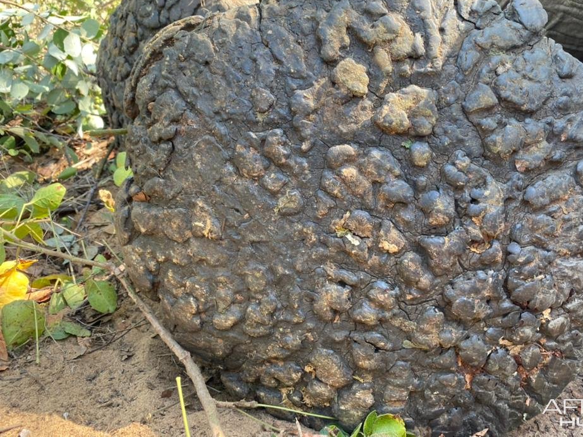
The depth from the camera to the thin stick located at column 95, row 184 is 131 centimetres.
